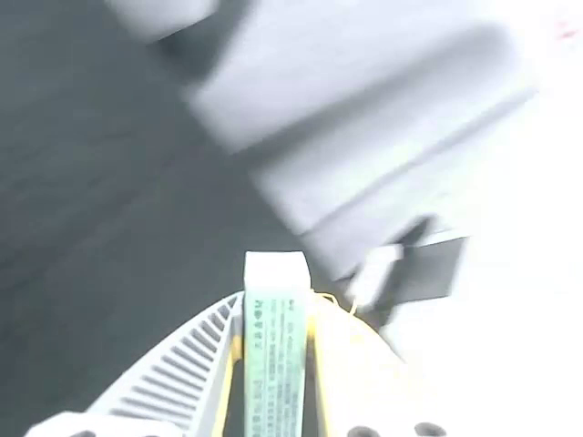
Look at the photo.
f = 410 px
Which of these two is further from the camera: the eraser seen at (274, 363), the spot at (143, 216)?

spot at (143, 216)

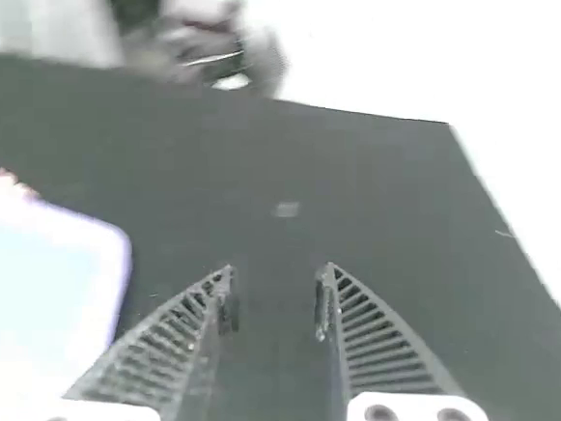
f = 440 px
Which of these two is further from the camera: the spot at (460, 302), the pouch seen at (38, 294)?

spot at (460, 302)

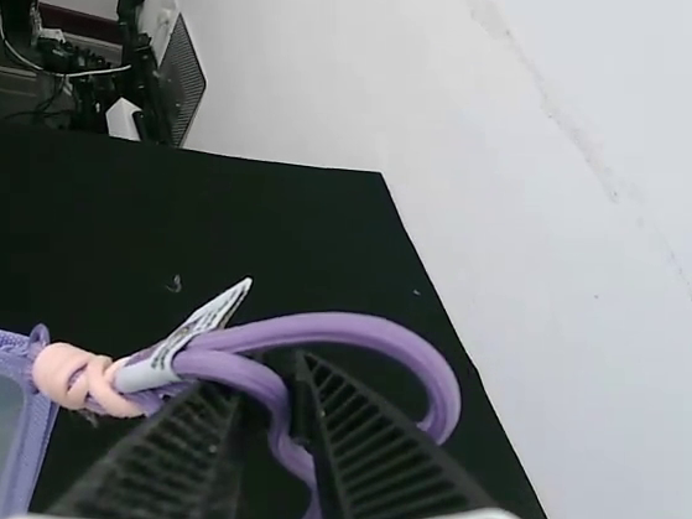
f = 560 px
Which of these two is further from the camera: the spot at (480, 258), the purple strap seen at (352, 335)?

spot at (480, 258)

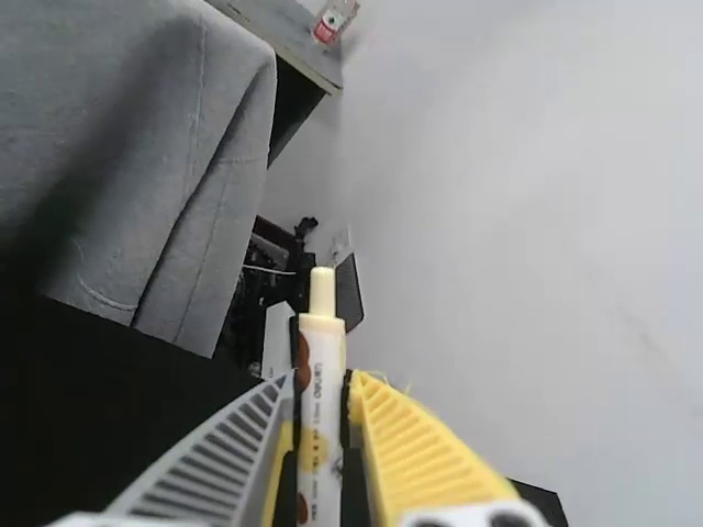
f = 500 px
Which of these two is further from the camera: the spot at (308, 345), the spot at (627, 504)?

spot at (627, 504)

